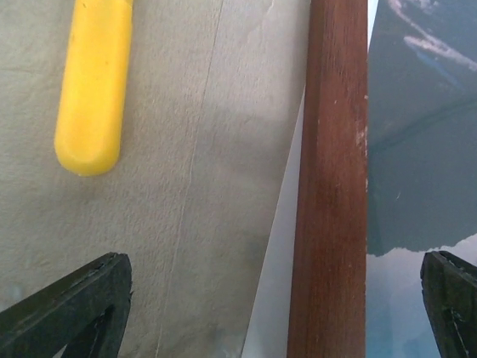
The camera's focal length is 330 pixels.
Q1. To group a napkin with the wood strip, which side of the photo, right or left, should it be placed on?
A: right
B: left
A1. A

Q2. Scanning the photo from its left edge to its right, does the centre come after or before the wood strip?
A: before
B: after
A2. A

